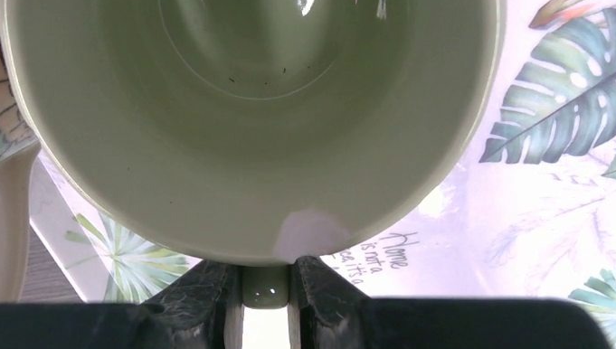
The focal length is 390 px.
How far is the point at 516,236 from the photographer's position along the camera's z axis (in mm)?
195

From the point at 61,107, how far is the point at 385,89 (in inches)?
3.56

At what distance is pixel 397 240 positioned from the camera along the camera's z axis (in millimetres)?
197

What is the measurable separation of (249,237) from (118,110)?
52 mm

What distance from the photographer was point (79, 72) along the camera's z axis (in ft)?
0.322

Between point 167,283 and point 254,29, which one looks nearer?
point 254,29

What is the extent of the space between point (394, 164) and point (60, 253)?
6.88 inches

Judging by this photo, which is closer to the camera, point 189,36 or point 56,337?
point 56,337

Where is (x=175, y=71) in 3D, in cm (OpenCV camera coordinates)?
(-4.5, -3.5, 13.1)

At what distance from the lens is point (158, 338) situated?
3.9cm

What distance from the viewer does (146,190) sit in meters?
0.103

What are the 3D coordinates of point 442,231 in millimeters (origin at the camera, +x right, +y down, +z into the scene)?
(64, 27, 194)

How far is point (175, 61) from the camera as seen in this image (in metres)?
0.131

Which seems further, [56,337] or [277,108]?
[277,108]

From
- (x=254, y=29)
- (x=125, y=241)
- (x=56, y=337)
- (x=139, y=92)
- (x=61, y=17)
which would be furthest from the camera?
(x=125, y=241)

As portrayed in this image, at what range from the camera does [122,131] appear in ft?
0.350

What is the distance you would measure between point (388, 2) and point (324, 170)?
0.178 feet

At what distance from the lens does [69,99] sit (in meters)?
0.094

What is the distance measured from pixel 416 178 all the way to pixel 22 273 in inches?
5.06

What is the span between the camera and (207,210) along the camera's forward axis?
0.109 m

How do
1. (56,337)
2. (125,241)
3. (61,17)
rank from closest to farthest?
(56,337) < (61,17) < (125,241)

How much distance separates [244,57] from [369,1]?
0.150 ft

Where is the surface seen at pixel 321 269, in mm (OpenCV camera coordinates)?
(3, 24, 99)
